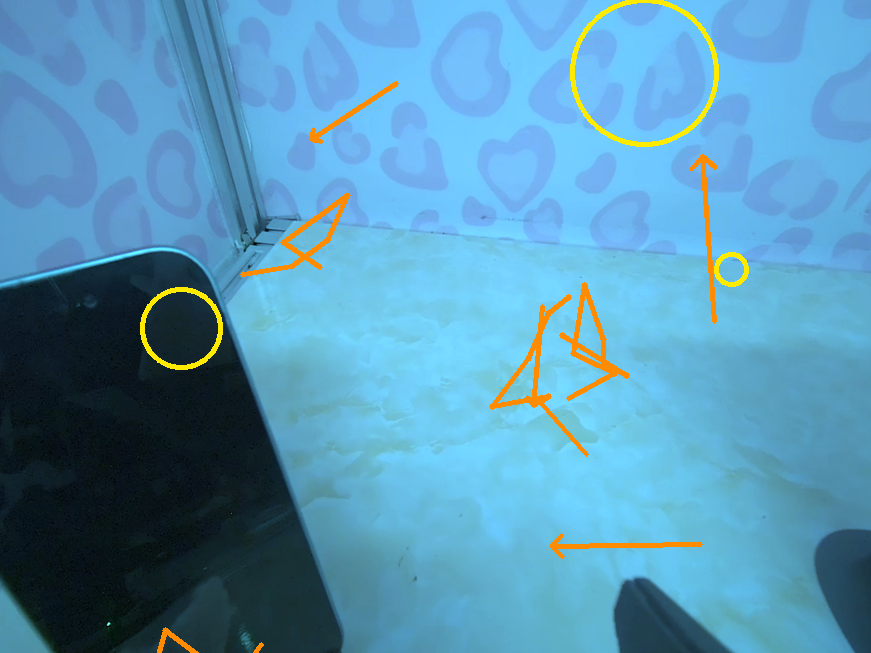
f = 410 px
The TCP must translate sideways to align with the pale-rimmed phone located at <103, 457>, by 0.081 metres to the left.
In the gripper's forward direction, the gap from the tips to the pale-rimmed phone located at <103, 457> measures 0.025 metres.
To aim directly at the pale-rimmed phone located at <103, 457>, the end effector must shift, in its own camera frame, up.
